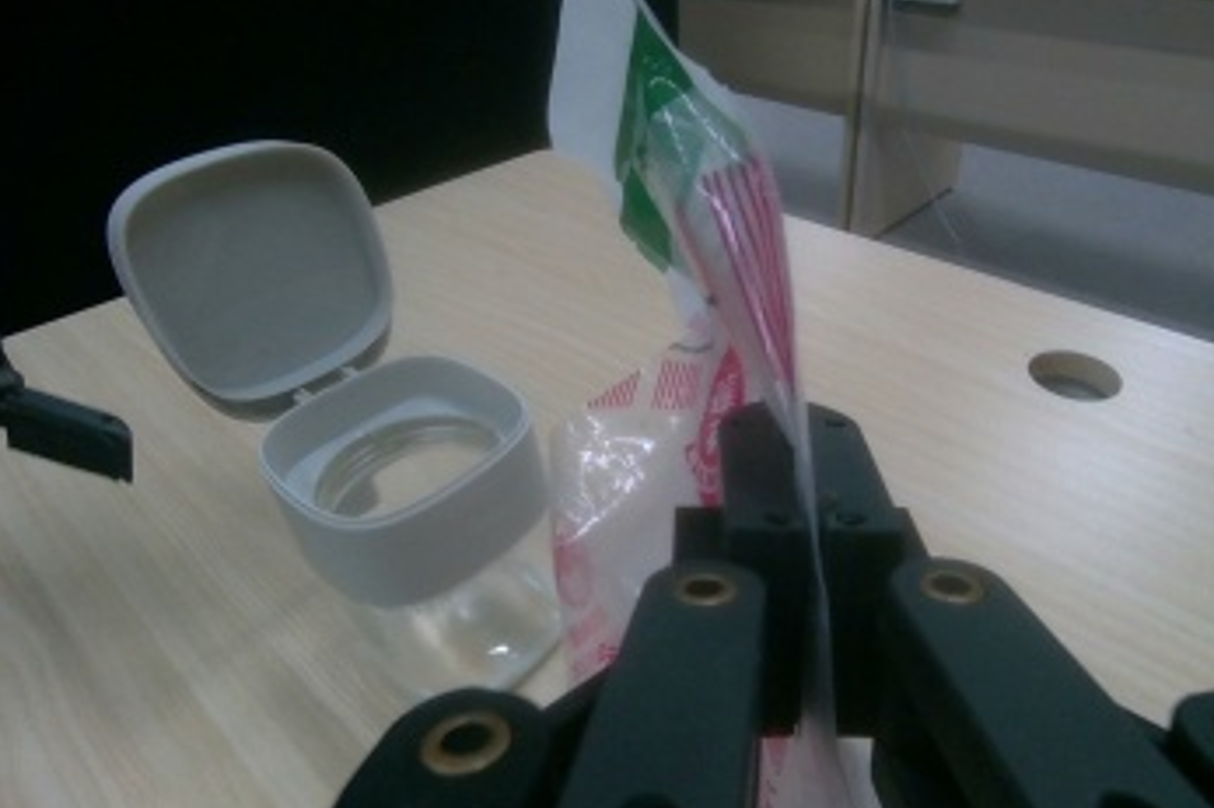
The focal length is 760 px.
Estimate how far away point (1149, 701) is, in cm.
27.0
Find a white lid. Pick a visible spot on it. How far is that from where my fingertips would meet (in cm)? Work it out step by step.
Where the fingertips would meet: pixel (769, 453), depth ≈ 11.2 cm
White lid: pixel (243, 239), depth ≈ 23.0 cm
Forward = object depth - fingertip depth = 23.0 - 11.2 = 11.8 cm
Right of the fingertips ≈ -15.0 cm
Down from the fingertips ≈ -5.8 cm
Total distance = √(forward² + right² + down²) = √(11.8² + (-15.0)² + (-5.8)²) = 19.9 cm
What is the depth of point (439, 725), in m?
0.06
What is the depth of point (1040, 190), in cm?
228.1
